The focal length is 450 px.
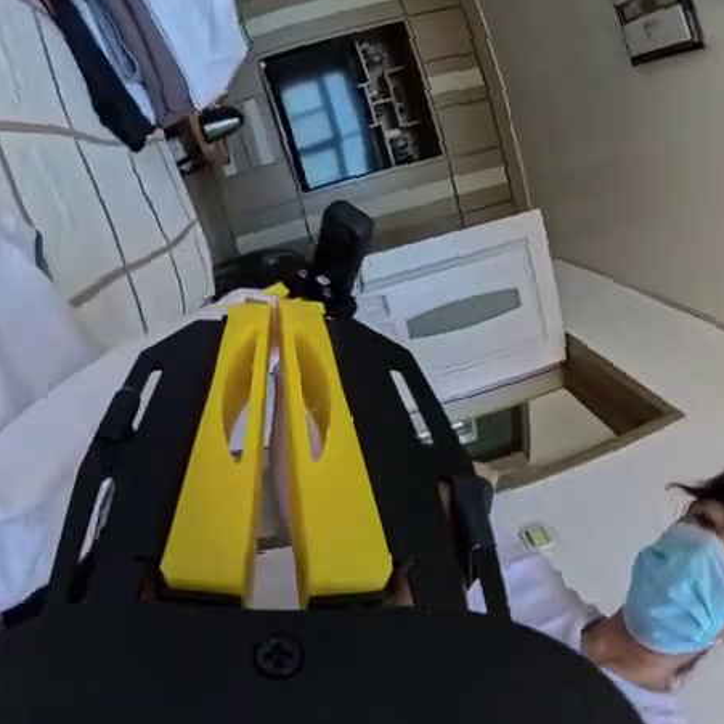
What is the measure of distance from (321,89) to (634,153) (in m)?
2.433

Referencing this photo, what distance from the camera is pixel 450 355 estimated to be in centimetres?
258.9

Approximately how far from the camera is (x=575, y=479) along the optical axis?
1.648m

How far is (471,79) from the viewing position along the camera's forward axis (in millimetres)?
3344

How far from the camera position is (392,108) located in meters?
3.438

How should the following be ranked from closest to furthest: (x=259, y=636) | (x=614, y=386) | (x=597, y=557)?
(x=259, y=636) < (x=597, y=557) < (x=614, y=386)

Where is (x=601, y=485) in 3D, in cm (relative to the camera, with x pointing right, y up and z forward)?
(91.7, -47.0, 159.1)

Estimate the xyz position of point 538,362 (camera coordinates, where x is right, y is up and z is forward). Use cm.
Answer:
(106.3, -1.4, 265.0)

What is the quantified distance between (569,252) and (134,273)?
361.4 centimetres

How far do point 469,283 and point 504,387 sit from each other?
27.27 inches

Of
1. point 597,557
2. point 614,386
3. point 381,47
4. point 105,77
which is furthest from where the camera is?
point 381,47

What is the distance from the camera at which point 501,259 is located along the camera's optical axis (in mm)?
2414

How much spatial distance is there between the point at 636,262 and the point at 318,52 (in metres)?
2.897

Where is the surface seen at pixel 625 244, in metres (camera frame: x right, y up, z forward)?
(1.826, 0.730, 2.788)

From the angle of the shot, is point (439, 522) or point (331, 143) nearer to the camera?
point (439, 522)

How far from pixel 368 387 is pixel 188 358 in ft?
0.132

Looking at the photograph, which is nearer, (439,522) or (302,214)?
(439,522)

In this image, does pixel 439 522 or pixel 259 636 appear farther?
pixel 439 522

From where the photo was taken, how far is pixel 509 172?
12.064 ft

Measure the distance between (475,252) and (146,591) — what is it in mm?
2496

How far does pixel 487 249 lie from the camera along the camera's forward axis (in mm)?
2387

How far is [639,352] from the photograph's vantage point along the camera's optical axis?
2252 millimetres

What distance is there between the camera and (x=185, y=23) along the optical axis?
0.547m
